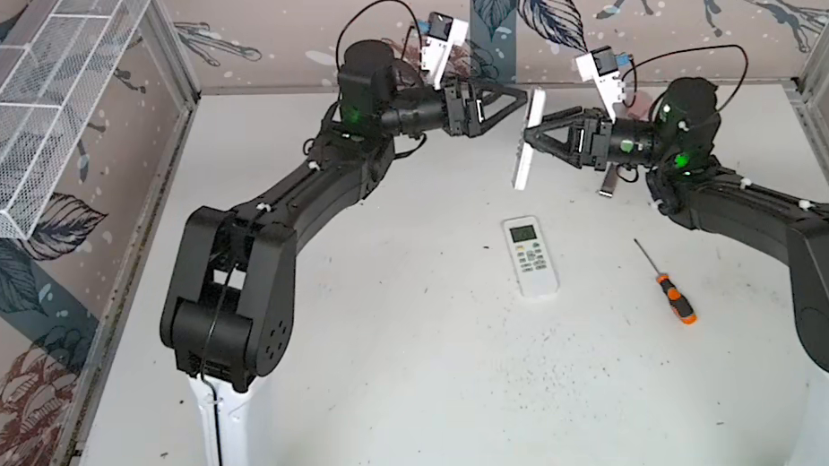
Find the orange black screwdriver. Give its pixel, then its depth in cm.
(680, 307), 93.2 cm
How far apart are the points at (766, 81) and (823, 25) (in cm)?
14.3
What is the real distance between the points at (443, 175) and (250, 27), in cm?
56.5
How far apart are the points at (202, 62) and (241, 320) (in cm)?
82.2
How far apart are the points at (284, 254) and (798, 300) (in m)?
0.438
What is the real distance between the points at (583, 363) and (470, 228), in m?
0.262
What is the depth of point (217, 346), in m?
0.528
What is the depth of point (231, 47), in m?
1.206
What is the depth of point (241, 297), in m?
0.528
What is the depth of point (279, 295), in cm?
53.8
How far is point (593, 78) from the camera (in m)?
0.796
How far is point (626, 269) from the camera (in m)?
0.984
